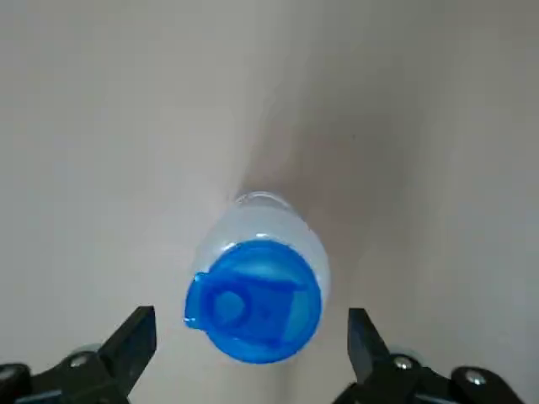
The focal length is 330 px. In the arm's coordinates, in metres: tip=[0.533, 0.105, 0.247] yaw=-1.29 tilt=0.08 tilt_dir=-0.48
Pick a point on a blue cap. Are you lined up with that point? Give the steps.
Blue cap: pixel (253, 301)
Where the gripper would land: (253, 304)
Gap right in the image ≈ -0.001 m
Gap up in the image ≈ 0.001 m
Image right, in the arm's axes = (cos(yaw), sin(yaw)) = (cos(-1.29), sin(-1.29)) = (0.277, -0.961)
Image up, in the arm's axes = (-sin(yaw), cos(yaw)) = (0.961, 0.277)
Move = gap right * image right + gap up * image up = -0.001 * (0.277, -0.961) + 0.001 * (0.961, 0.277) = (0.001, 0.001) m
Goal = tip + move = (0.533, 0.105) + (0.001, 0.001) = (0.534, 0.106) m
Length of the move = sqrt(0.001^2 + 0.001^2) = 0.001 m
Lined up (within 0.02 m)? 0.001 < 0.02, so yes
